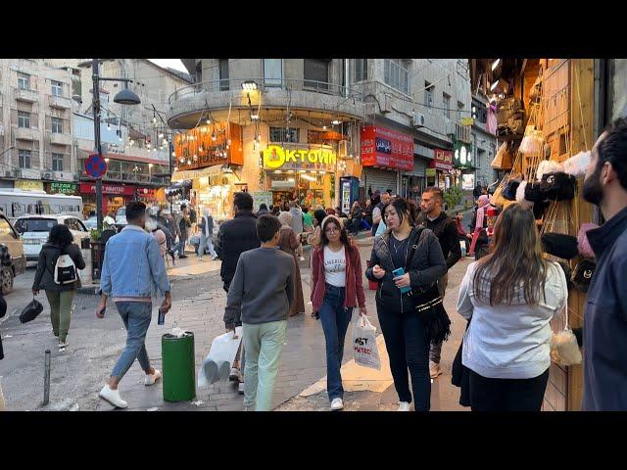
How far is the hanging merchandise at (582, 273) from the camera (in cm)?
328.1
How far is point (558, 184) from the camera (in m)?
3.408
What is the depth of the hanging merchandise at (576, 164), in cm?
321.9
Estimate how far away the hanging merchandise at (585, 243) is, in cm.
312.7
